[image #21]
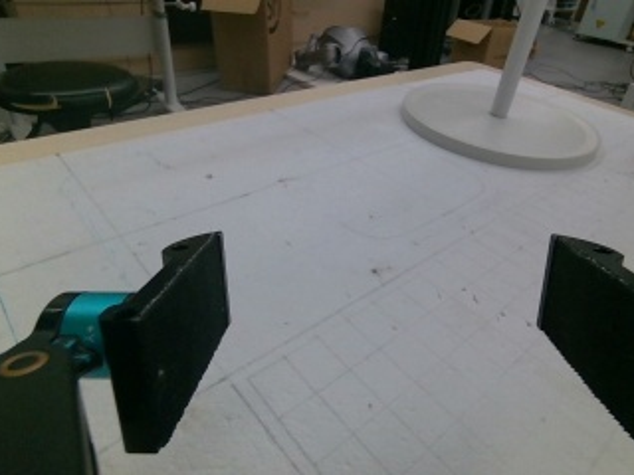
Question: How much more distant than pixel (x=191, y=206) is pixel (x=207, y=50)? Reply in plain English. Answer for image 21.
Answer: Just about 218.5 centimeters.

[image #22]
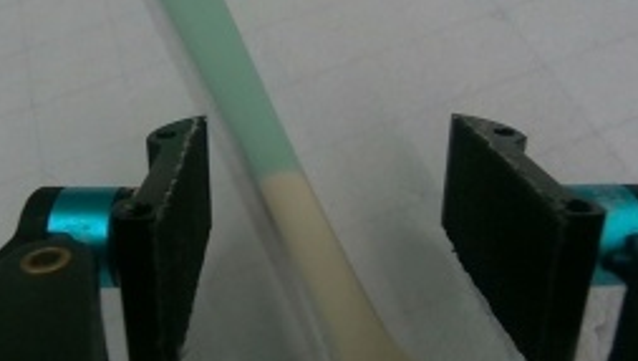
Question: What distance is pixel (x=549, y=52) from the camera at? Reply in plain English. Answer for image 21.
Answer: I'd estimate 376.0 centimeters.

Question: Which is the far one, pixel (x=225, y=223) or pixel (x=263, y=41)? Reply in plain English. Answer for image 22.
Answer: Pixel (x=263, y=41) is further.

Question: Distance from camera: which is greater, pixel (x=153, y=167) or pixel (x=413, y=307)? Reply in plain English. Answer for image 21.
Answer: That's pixel (x=153, y=167).

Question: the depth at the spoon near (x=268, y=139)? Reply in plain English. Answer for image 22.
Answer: The spoon near (x=268, y=139) sits about 12.3 centimeters away.

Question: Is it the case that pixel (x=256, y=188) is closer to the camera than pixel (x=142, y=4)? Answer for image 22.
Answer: Yes.

